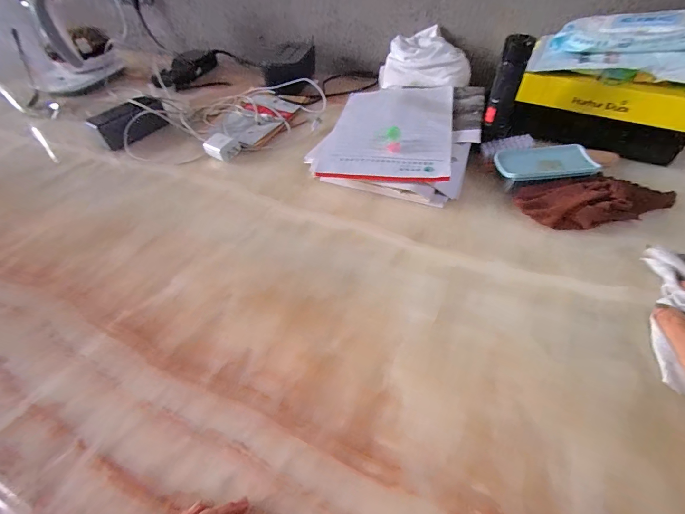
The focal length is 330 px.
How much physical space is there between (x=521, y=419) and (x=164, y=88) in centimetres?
90.8

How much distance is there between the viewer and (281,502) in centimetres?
25.2

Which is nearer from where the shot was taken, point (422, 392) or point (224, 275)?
point (422, 392)

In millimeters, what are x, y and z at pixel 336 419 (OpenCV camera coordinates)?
(-5, 142, 289)

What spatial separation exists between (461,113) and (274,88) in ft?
1.33

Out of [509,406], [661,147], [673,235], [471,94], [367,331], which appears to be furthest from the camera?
[471,94]

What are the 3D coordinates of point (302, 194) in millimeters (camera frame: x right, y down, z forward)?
(-63, -98, 514)

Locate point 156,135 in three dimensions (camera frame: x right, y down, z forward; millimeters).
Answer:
(-357, -235, 635)

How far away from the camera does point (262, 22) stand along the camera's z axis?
2.629ft

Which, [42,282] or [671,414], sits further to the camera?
[42,282]

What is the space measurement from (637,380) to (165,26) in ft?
4.25

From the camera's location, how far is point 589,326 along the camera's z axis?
1.084ft

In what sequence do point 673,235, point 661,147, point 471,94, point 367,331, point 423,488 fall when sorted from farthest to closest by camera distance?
1. point 471,94
2. point 661,147
3. point 673,235
4. point 367,331
5. point 423,488

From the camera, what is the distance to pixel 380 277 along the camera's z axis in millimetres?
392

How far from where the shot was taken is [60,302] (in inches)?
15.53

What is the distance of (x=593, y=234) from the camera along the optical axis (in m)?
0.41

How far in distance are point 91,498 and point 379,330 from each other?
0.28 meters

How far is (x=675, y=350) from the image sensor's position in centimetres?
29.9

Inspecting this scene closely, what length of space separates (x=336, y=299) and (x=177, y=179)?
0.37 m

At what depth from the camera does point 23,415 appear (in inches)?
12.13

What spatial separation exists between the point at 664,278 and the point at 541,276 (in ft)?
0.40

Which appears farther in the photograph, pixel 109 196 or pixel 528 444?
pixel 109 196

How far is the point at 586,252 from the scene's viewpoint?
1.284ft
